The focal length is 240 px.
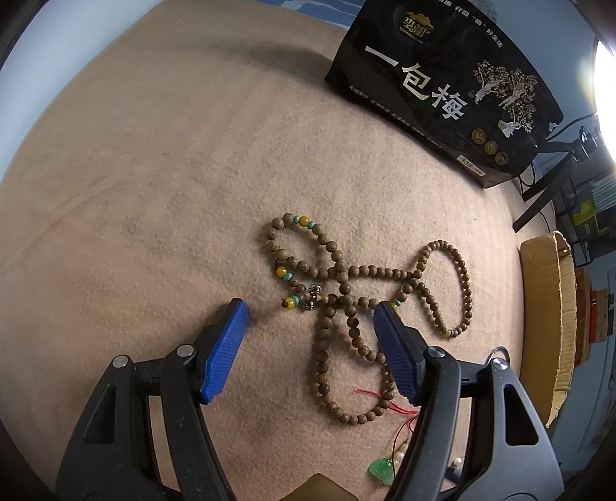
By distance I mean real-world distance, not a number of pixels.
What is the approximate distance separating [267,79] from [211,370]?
0.210m

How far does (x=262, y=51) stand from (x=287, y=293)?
229mm

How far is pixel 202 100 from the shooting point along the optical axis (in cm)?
14.1

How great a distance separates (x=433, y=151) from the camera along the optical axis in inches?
8.32

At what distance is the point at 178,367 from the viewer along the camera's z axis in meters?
0.063

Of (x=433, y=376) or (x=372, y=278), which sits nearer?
(x=433, y=376)

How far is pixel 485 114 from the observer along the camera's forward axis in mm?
158

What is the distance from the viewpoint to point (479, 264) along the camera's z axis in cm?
18.8

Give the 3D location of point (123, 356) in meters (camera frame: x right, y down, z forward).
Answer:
(-0.071, 0.043, 0.062)

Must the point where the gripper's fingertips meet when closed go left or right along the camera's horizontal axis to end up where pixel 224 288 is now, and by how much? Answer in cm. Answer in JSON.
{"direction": "left", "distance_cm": 4.4}

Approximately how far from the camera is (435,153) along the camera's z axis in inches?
8.34

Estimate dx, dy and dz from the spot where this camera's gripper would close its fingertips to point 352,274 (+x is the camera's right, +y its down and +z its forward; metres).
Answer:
(0.026, -0.016, 0.009)

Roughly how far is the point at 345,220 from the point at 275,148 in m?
0.067

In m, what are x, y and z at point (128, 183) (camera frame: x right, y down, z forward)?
(-0.110, -0.037, 0.111)

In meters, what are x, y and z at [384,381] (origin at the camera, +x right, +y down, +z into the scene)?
(0.049, 0.089, 0.129)

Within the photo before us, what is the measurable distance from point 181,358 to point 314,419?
0.293 feet

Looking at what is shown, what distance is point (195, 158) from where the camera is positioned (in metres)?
0.129

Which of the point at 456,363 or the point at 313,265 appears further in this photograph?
the point at 313,265

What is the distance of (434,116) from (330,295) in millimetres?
190

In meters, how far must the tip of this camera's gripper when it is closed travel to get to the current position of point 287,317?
0.014

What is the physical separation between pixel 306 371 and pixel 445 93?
246mm

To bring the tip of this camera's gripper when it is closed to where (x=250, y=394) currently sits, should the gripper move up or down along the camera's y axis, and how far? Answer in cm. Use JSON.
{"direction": "down", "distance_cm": 4.5}

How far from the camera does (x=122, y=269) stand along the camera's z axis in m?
0.099

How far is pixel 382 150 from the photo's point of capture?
18.2cm

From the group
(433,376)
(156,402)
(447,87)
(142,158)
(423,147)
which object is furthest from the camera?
(423,147)

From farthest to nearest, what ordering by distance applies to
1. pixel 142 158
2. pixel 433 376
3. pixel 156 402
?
pixel 142 158, pixel 156 402, pixel 433 376

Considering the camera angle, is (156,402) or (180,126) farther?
(180,126)
